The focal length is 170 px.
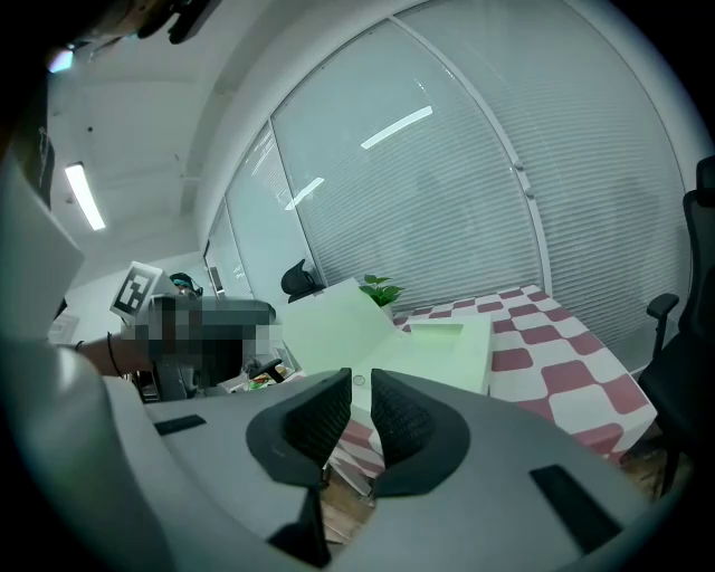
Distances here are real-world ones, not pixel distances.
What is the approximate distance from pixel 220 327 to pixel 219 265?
2.71m

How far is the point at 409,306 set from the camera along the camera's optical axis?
2.622 ft

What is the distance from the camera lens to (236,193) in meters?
1.30

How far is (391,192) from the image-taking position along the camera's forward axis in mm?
689

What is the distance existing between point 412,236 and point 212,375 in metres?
0.76

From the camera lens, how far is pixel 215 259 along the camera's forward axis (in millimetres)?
2096

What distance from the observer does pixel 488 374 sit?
22.5 cm

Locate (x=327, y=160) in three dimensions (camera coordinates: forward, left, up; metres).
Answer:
(0.784, 0.176, 0.689)

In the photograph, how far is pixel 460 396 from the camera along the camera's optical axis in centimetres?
6.3

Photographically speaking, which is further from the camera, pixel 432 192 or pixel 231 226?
pixel 231 226

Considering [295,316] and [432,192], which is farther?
[432,192]

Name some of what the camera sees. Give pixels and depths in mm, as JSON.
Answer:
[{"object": "folder", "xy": [436, 348], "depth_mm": 403}, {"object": "potted plant", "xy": [383, 291], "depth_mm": 634}]

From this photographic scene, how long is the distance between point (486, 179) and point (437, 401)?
76.7 cm

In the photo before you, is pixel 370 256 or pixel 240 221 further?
pixel 240 221

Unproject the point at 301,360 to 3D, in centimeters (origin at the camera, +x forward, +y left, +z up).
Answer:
(35.4, 13.4, -16.7)

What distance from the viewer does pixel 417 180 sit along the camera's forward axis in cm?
62.0

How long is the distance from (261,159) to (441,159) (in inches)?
50.41

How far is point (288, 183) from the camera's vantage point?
955mm
